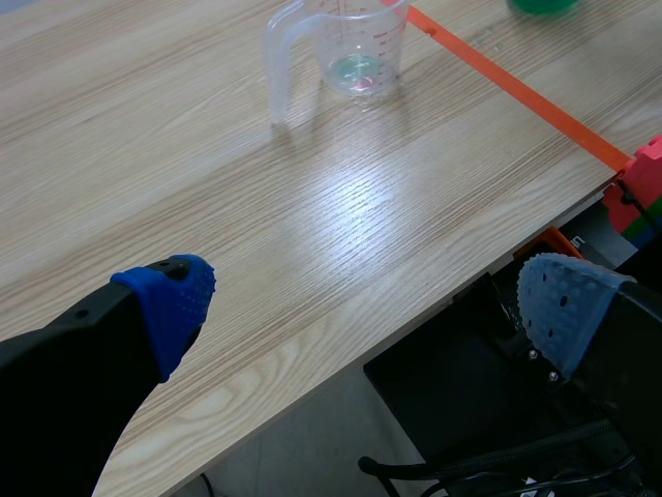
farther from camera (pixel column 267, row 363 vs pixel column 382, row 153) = pixel column 382, row 153
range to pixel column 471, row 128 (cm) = 34.9
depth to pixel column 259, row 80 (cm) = 40.2
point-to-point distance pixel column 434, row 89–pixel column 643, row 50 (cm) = 20.0
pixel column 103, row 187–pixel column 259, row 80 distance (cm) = 17.8
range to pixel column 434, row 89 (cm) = 37.5
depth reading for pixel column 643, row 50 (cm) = 37.6
